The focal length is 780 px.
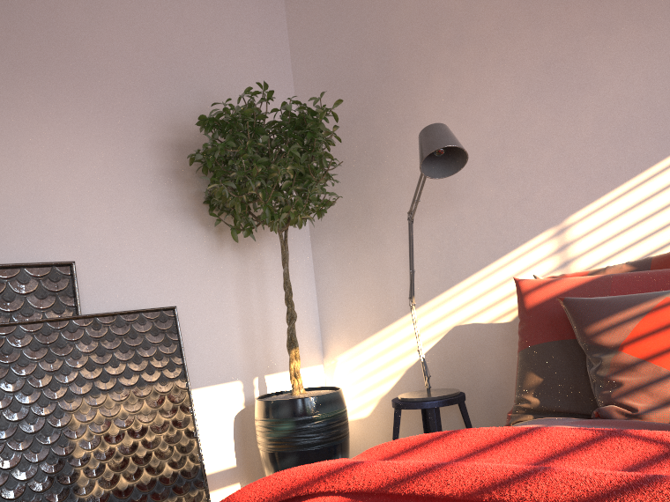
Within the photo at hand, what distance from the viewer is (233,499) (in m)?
1.74

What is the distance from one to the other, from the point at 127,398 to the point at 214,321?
73 cm

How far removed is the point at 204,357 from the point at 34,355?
0.95 meters

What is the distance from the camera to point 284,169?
341 centimetres

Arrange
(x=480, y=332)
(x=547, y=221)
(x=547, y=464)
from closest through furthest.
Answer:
1. (x=547, y=464)
2. (x=547, y=221)
3. (x=480, y=332)

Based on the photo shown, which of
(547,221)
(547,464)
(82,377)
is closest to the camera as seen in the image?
(547,464)

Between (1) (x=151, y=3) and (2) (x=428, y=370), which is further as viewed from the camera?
(1) (x=151, y=3)

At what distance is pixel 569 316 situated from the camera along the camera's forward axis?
2564 millimetres

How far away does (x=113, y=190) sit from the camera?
3.51 meters

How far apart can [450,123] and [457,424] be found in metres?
1.44

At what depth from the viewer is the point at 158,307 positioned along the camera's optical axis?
3.41 metres

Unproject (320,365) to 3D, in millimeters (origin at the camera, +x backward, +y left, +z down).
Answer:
(-4327, 81, 639)

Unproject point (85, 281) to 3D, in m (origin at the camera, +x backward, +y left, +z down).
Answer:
(-3.36, 1.07, 0.13)

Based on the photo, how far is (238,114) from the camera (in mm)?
3469

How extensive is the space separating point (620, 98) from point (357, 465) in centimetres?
225

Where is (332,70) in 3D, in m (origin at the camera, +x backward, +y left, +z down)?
(-4.24, 0.01, -0.98)

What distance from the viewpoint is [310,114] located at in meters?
3.62

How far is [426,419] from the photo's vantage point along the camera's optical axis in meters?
3.68

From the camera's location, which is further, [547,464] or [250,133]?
[250,133]

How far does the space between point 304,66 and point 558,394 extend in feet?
8.36

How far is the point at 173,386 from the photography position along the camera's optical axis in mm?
3372

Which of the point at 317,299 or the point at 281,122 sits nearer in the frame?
the point at 281,122

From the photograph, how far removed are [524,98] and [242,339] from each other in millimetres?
1790
